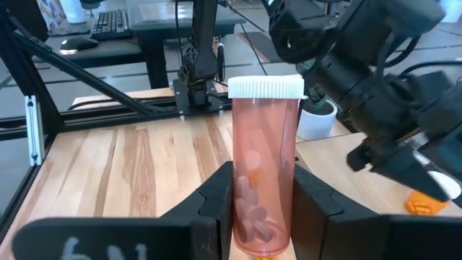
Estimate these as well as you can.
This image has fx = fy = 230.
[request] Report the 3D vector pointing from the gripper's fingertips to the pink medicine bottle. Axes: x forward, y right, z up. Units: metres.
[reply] (-0.032, 0.000, 0.030)
